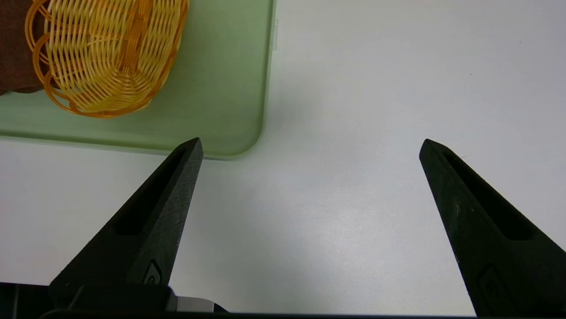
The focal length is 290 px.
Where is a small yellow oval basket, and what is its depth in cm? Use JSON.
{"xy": [105, 48], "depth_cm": 25.6}
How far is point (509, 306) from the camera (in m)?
0.066
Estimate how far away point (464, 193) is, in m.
0.084
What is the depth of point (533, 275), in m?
0.061
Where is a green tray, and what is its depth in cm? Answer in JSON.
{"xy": [207, 105], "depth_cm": 27.9}
